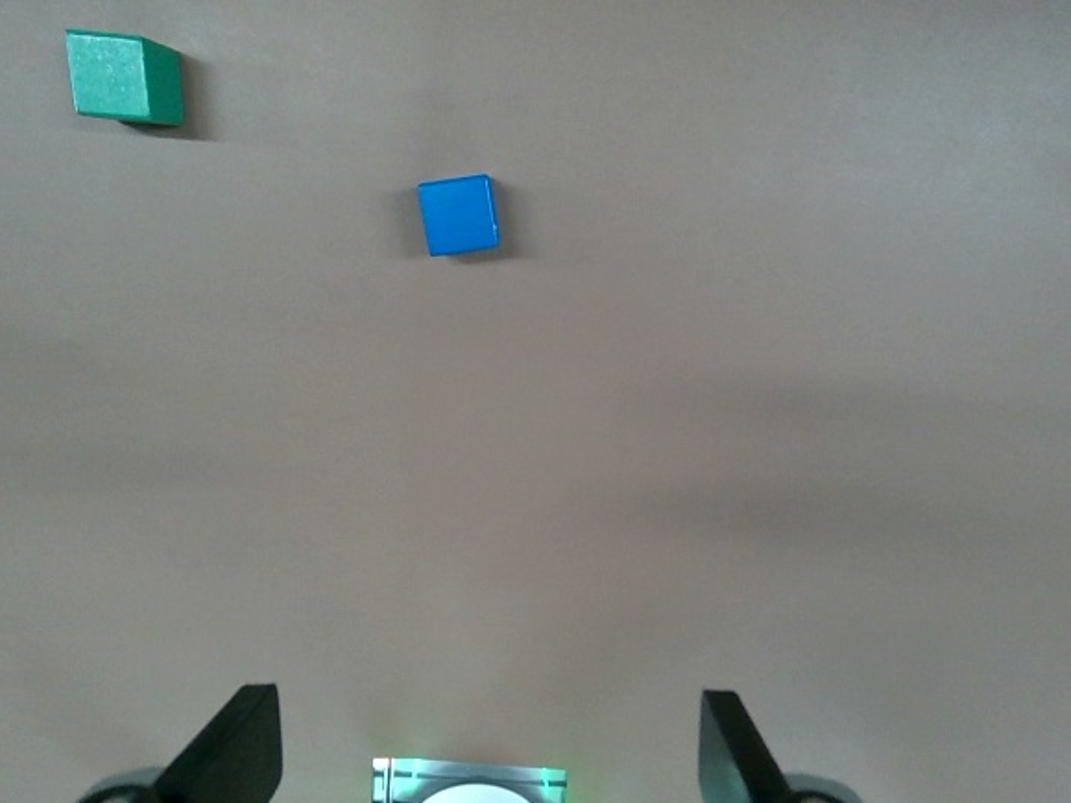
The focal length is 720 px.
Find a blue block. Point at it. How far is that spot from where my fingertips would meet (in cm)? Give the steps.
Where the fingertips would meet: at (498, 706), depth ≈ 16.4 cm
Blue block: at (460, 226), depth ≈ 50.1 cm
Ahead = object depth − fingertip depth = 50.1 − 16.4 = 33.7 cm
Right of the fingertips ≈ -4.9 cm
Down from the fingertips ≈ -21.4 cm
Distance = √(ahead² + right² + down²) = √(33.7² + (-4.9)² + (-21.4)²) = 40.2 cm
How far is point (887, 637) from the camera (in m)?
0.69
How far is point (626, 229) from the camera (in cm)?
55.1
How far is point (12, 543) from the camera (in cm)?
61.7
